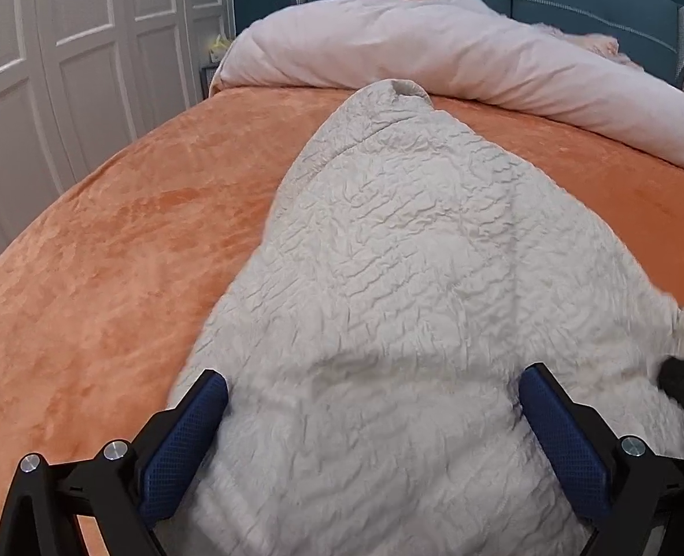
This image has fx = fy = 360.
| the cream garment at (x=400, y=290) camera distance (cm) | 12.5 |
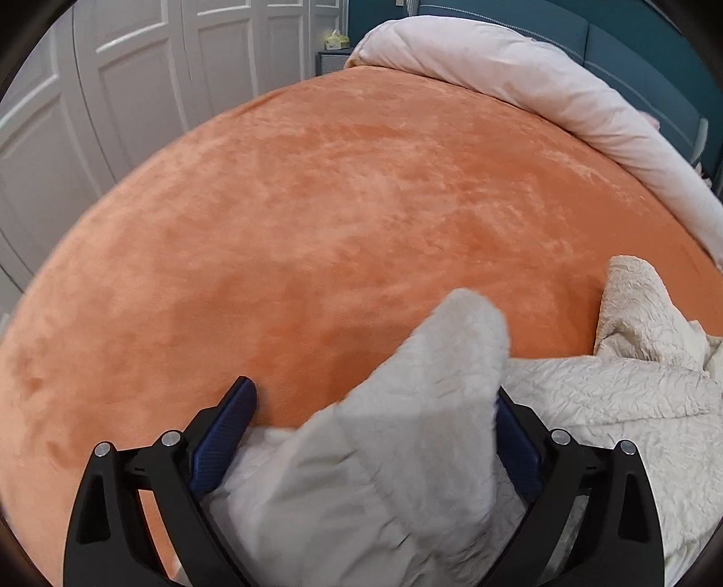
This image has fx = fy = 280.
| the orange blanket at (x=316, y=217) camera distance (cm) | 17.6 |
